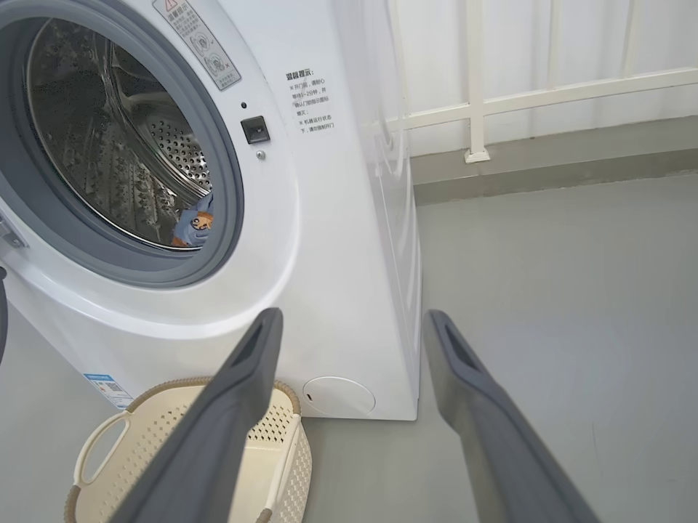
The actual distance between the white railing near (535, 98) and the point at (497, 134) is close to 15.6 centimeters.
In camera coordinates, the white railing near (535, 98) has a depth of 93.0 centimeters.
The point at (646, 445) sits 42.6 centimeters from the camera.
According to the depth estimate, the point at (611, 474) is 41.1 centimeters from the camera.
